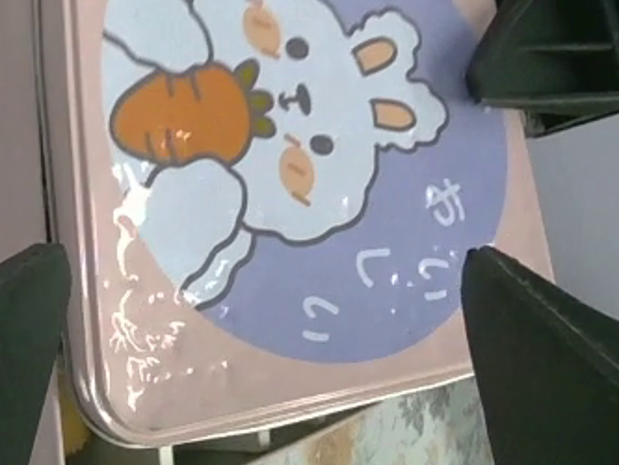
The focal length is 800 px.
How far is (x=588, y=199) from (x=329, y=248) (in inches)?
22.21

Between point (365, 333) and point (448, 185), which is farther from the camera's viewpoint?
point (448, 185)

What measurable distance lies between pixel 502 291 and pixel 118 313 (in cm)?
11.0

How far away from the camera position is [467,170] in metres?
0.300

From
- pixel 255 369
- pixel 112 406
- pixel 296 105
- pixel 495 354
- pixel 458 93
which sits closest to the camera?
pixel 495 354

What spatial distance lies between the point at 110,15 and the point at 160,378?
9.8 centimetres

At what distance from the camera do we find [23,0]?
0.676 ft

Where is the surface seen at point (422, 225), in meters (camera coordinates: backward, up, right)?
(-0.281, 0.003, 0.039)

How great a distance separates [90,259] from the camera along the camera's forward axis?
0.201 meters

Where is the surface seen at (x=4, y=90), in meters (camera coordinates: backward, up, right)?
(-0.210, 0.038, -0.082)

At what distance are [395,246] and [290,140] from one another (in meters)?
0.053

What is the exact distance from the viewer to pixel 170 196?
8.63 inches

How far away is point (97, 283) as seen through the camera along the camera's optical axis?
201 mm

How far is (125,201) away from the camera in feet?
0.687

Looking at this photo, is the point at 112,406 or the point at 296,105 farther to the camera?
the point at 296,105

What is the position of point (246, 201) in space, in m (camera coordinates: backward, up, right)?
(-0.236, 0.009, -0.019)

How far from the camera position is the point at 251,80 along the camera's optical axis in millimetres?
242

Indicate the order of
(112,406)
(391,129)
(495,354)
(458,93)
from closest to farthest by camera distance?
(495,354), (112,406), (391,129), (458,93)

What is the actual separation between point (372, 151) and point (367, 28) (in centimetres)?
4.4

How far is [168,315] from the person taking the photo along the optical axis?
214mm

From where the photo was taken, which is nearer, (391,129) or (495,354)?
(495,354)

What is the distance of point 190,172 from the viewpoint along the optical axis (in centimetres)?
22.4

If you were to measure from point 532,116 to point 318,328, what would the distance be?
0.491ft
